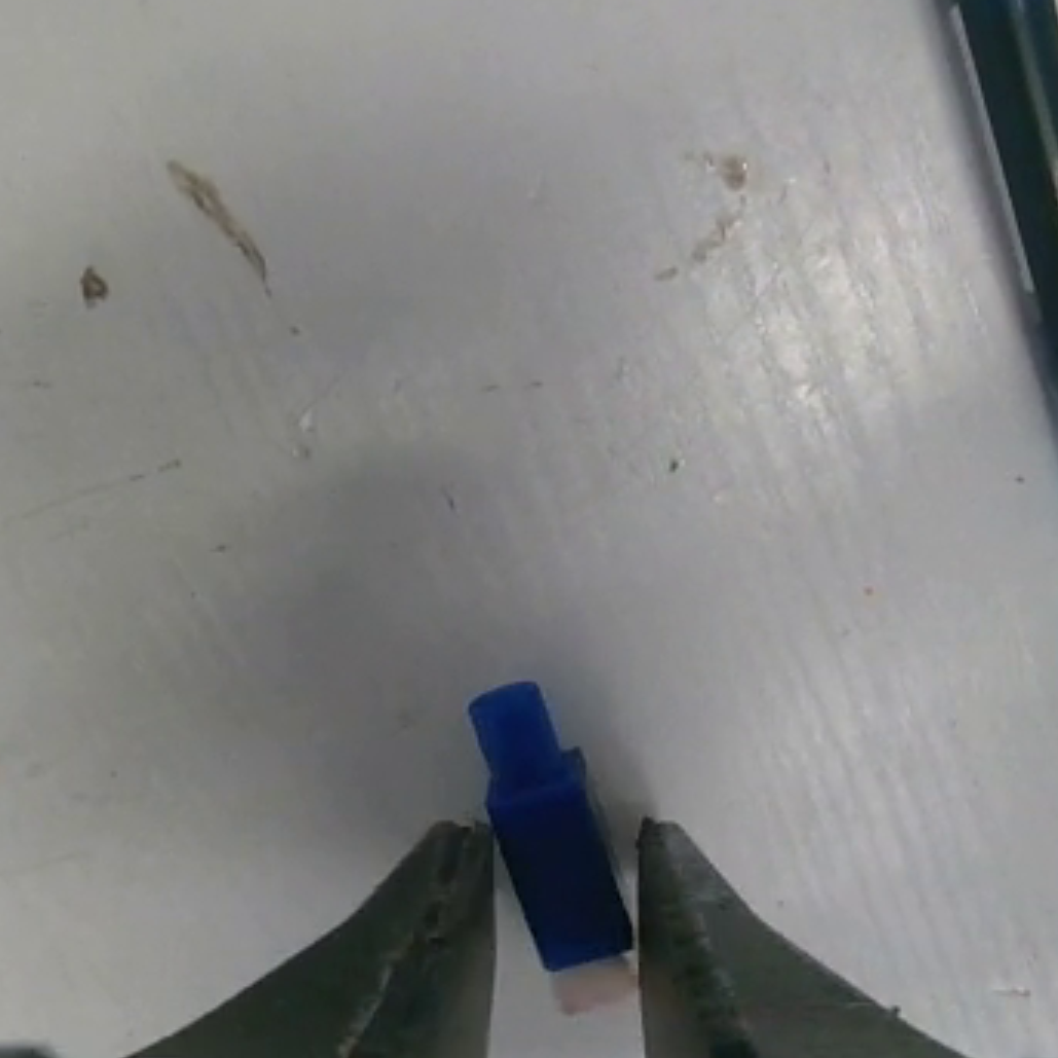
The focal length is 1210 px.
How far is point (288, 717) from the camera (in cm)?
14.9
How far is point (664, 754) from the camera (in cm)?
15.0
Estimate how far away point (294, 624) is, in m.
0.146
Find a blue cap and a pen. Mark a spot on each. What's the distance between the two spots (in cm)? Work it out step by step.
Blue cap: at (544, 822), depth: about 14.0 cm
Pen: at (1025, 118), depth: about 12.3 cm
Offset across the image: about 8.9 cm
Depth offset = 14.0 - 12.3 = 1.7 cm
Total distance = sqrt(offset across the image^2 + depth offset^2) = sqrt(8.9^2 + 1.7^2) = 9.1 cm
